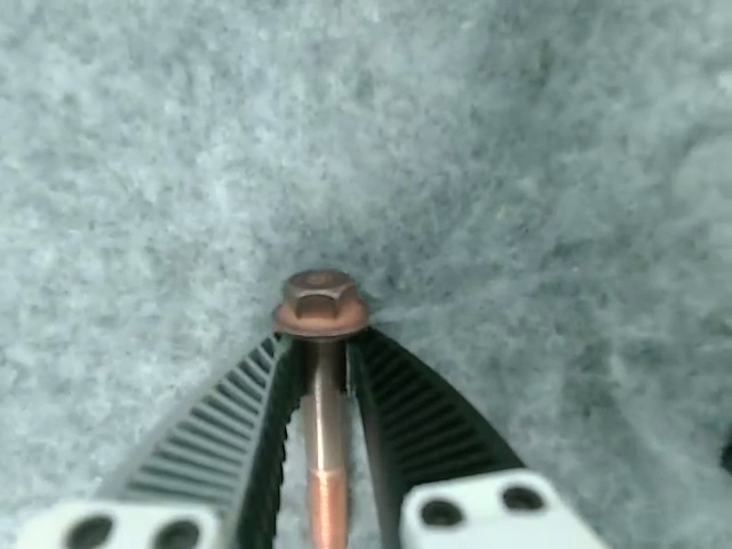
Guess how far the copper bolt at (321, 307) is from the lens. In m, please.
0.109

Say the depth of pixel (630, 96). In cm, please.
11.4

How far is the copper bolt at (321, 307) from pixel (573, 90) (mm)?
72

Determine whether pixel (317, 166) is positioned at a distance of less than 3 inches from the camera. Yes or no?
no

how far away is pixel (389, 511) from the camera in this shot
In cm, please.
8.1

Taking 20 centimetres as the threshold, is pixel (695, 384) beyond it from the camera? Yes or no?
no

